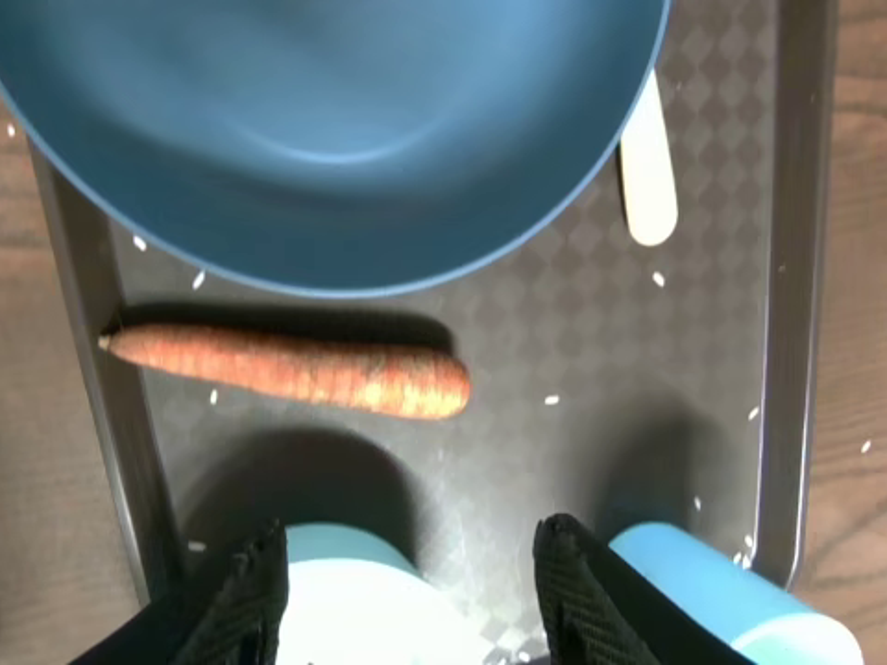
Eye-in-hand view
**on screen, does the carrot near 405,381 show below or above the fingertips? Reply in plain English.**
The carrot near 405,381 appears above the fingertips in the 2D image.

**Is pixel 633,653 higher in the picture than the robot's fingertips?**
No.

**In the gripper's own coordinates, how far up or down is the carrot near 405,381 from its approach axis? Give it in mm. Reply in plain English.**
In the gripper's frame, the vertical correction needed to align with the carrot near 405,381 is 38 mm down.

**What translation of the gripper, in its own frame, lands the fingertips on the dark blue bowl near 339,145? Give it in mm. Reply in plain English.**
Go 24 mm to the left, 38 mm up and 153 mm forward.

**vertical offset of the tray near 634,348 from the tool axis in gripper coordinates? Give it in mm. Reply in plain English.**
The gripper's vertical error to the tray near 634,348, expressed in its own frame, is 49 mm down.

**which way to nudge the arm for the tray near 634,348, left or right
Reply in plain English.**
The tray near 634,348? right.

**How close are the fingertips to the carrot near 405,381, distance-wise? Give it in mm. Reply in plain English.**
That's about 121 mm.

